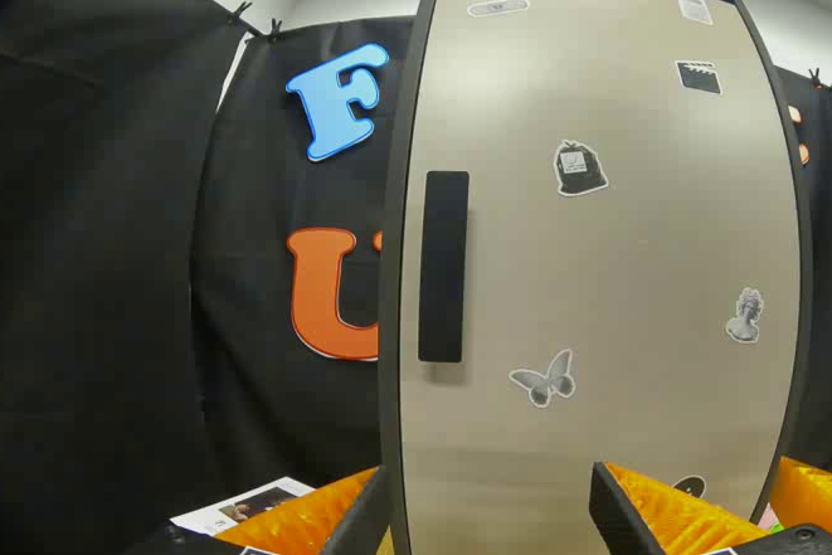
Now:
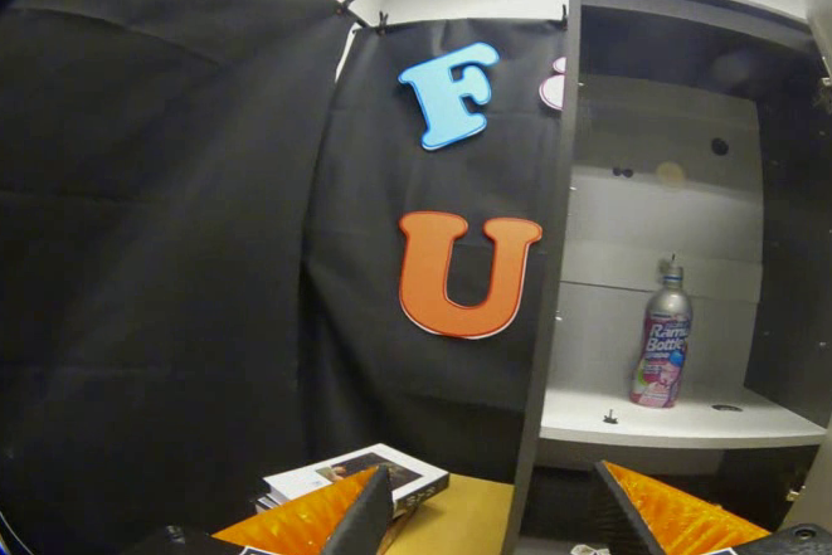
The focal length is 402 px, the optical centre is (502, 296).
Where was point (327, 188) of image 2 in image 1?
[214, 209]
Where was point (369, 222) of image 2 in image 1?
[256, 243]
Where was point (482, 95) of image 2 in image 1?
[370, 98]
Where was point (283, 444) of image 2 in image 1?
[201, 480]
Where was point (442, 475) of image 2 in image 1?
hidden
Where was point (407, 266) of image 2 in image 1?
[297, 287]
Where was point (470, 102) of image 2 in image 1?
[357, 107]
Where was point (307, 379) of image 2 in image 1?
[214, 411]
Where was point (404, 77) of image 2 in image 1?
[292, 85]
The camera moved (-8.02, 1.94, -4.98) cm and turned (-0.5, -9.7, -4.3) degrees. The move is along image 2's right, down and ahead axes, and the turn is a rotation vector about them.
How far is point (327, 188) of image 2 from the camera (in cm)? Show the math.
In image 1: (214, 209)
Lens distortion: too large to triangulate
Depth ≈ 84.7 cm
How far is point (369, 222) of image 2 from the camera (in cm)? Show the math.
In image 1: (256, 243)
Lens distortion: too large to triangulate
Depth ≈ 85.6 cm
